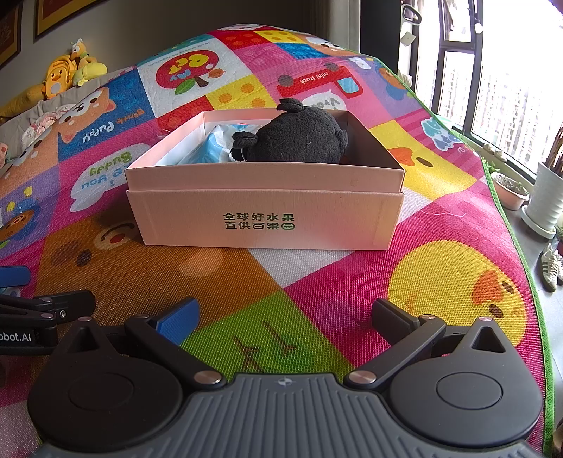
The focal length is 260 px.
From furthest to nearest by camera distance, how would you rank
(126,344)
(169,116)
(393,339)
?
(169,116)
(393,339)
(126,344)

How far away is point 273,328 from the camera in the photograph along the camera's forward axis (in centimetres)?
14.4

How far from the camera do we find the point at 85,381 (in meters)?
0.041

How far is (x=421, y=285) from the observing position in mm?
167

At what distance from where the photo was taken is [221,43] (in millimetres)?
452

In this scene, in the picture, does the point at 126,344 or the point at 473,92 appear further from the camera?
the point at 473,92

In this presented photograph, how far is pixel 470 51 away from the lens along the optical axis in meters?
1.632

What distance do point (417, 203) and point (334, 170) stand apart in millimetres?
141

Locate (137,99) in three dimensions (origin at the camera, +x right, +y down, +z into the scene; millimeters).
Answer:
(-282, -262, 388)

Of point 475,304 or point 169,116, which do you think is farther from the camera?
point 169,116

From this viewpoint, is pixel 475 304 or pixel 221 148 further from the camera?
pixel 221 148

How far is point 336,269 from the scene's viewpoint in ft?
0.596

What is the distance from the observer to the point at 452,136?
428 mm

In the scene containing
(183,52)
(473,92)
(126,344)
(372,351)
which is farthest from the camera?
(473,92)

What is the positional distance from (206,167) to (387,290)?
5.66 inches

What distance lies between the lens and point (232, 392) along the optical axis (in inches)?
1.90

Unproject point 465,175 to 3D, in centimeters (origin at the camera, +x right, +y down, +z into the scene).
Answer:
(29.4, -10.1, 34.7)

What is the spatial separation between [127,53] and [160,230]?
4.561ft

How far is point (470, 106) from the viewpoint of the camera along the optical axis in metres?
1.945

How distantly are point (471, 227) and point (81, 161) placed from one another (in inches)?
21.67

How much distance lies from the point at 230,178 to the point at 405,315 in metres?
0.127

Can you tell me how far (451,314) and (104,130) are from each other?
1.753 feet

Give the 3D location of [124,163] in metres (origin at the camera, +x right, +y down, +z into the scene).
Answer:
(-0.249, -0.114, 0.339)
